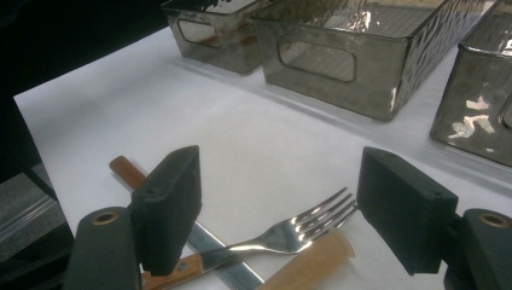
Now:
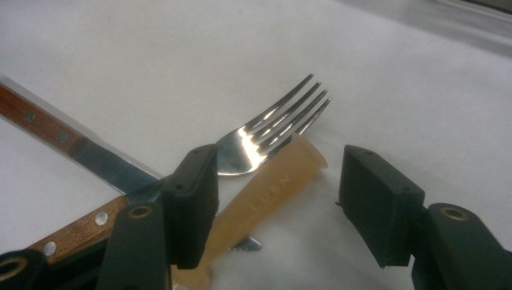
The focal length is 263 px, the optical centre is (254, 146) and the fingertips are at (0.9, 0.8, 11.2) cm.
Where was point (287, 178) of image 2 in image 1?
[323, 257]
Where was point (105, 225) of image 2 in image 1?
[184, 271]
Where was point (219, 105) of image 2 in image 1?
[277, 200]
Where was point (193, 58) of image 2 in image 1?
[262, 166]
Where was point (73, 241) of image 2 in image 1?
[158, 280]
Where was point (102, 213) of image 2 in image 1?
[183, 262]
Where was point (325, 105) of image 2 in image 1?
[355, 209]
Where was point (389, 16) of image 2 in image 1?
[408, 154]
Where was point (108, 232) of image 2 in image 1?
[185, 278]
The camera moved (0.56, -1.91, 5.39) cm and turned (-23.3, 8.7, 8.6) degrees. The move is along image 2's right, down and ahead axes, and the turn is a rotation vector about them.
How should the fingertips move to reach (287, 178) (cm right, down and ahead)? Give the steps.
In image 1: (323, 257)
Lens distortion: small
Without the rotation = (323, 257) rotated by (23.3, -8.7, -8.6) degrees = (284, 136)
Disparity in y = 136 − 178 = -42 px
Pixels from centre = 136 − 146 = -10 px
Depth = (focal length × move down − pixels from centre × move ahead) / disparity = (263 × (-1.91) − (-10) × 5.39) / (-42) = (-502.33 − (-53.9)) / (-42) = -448.43 / (-42) = 10.7 cm
Right of the camera = (x − centre x) × depth / focal length = (287 − 254) × 10.7 / 263 = 1.3 cm
Down from the camera = (y − centre y) × depth / focal length = (178 − 146) × 10.7 / 263 = 1.3 cm
Offset = (right, down, depth) − fingertips = (1.3, 1.3, 10.7) − (0.9, 0.8, 11.2) = (0.4, 0.5, -0.5) cm
If I closed now, would that point be between the fingertips? yes
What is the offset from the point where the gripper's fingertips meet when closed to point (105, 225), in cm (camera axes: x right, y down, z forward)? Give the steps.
In image 1: (184, 271)
Lens distortion: small
Without the rotation = (184, 271) rotated by (23.3, -8.7, -8.6) degrees = (160, 170)
Disparity in x = 160 − 105 = 55 px
Pixels from centre = 160 − 254 = -94 px
Depth = (focal length × move right − pixels from centre × move ahead) / disparity = (263 × 0.56 − (-94) × 5.39) / 55 = (147.28 − (-506.66)) / 55 = 653.94 / 55 = 11.9 cm
Right of the camera = (x − centre x) × depth / focal length = (105 − 254) × 11.9 / 263 = -6.7 cm
Down from the camera = (y − centre y) × depth / focal length = (225 − 146) × 11.9 / 263 = 3.6 cm
Offset = (right, down, depth) − fingertips = (-6.7, 3.6, 11.9) − (0.9, 0.8, 11.2) = (-7.6, 2.8, 0.7) cm
If I closed now, would that point be between the fingertips? no
